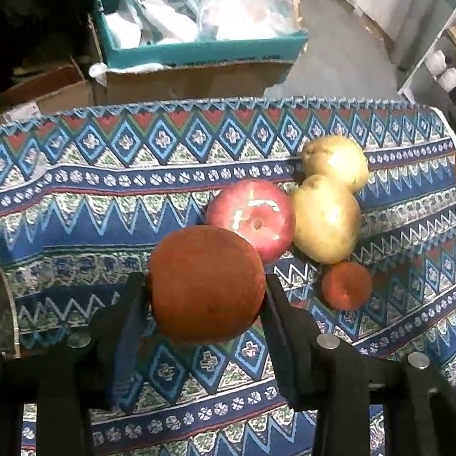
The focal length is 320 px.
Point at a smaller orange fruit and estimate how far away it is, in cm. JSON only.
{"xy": [347, 282], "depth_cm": 24.2}
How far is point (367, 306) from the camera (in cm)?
27.2
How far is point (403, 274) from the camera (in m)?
0.294
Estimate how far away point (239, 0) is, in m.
0.454
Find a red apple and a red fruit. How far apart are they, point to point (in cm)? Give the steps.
Red apple: at (250, 208), depth ~ 22.9 cm
Red fruit: at (207, 278), depth ~ 9.9 cm
Difference in the image plane ~ 3.9 cm
Depth difference = 22.9 - 9.9 = 13.0 cm
Distance = sqrt(difference in the image plane**2 + depth difference**2) = sqrt(3.9**2 + 13.0**2) = 13.6 cm
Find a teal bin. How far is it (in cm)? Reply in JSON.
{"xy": [198, 53], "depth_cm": 44.2}
